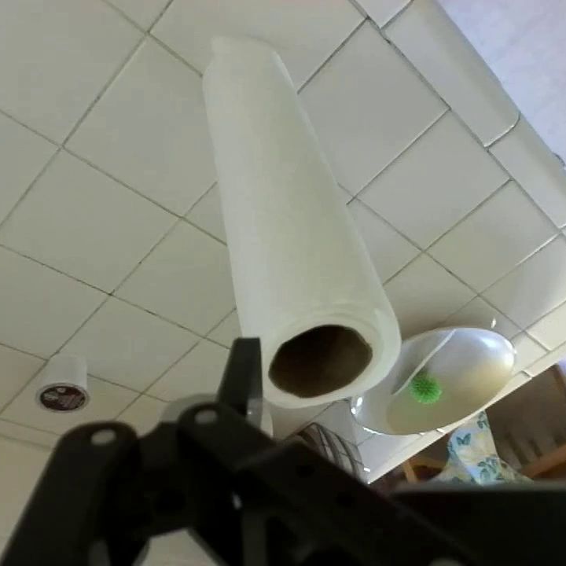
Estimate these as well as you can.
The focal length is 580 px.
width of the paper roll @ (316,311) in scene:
0.059m
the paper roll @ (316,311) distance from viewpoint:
0.213m
